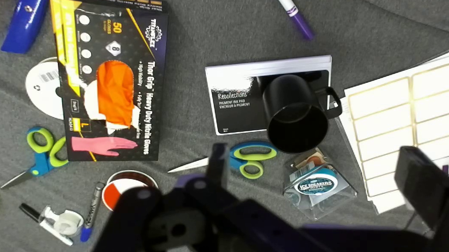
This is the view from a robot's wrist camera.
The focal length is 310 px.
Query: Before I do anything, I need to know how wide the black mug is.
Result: 10.2 centimetres
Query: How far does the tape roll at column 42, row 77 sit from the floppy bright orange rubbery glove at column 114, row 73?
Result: 14.3 centimetres
